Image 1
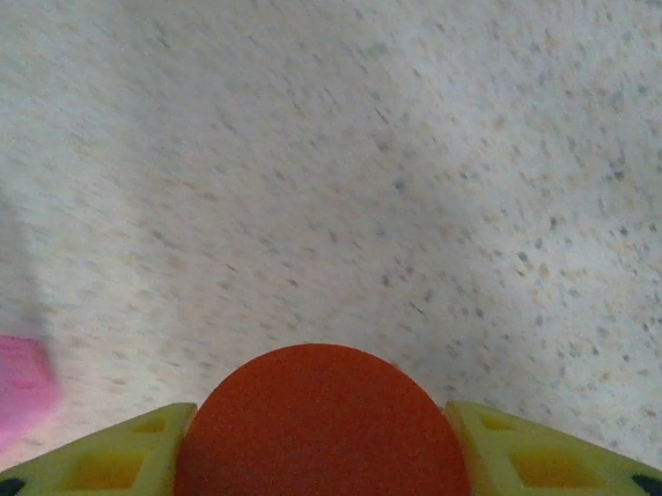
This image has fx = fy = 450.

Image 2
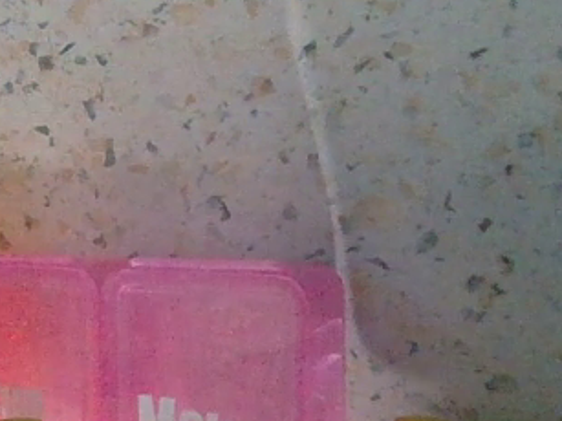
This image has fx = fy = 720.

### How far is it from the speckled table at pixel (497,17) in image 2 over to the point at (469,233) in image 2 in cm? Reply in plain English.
The actual distance between the speckled table at pixel (497,17) in image 2 and the point at (469,233) in image 2 is close to 3 cm.

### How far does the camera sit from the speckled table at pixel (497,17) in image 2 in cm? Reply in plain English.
From the lens, the speckled table at pixel (497,17) in image 2 is about 10 cm away.

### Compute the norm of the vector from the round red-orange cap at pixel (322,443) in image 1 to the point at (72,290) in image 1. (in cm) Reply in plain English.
Between the round red-orange cap at pixel (322,443) in image 1 and the point at (72,290) in image 1, the distance is 16 cm.

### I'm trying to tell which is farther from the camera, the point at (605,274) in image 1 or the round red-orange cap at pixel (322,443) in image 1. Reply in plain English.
In terms of distance to the camera, between the point at (605,274) in image 1 and the round red-orange cap at pixel (322,443) in image 1 the larger belongs to the point at (605,274) in image 1.

